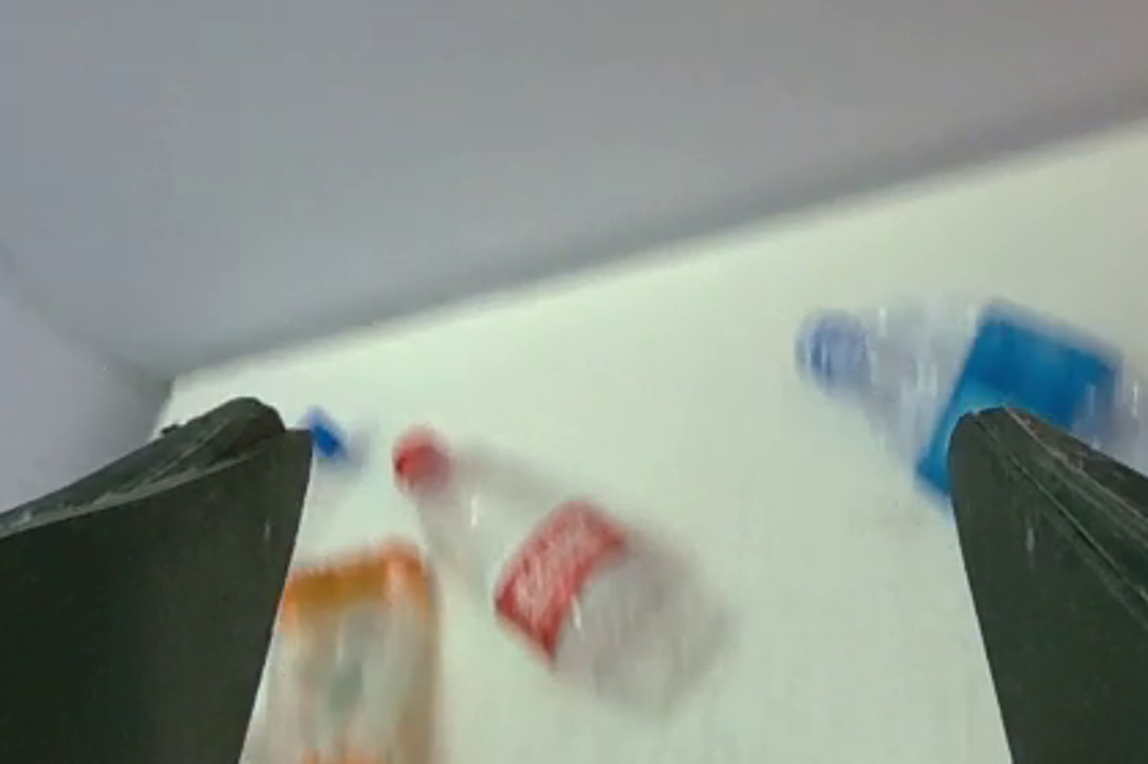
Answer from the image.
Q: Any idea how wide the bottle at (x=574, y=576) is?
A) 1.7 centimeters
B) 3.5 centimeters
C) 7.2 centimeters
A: C
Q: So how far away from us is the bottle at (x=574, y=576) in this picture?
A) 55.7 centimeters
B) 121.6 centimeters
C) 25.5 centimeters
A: A
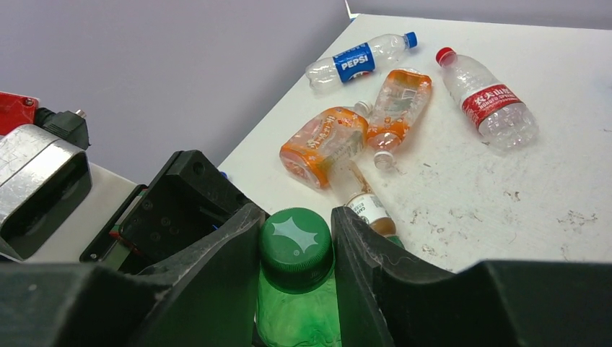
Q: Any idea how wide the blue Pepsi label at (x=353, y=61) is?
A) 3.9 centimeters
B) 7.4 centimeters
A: B
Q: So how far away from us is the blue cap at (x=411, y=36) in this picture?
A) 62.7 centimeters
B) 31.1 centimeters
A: A
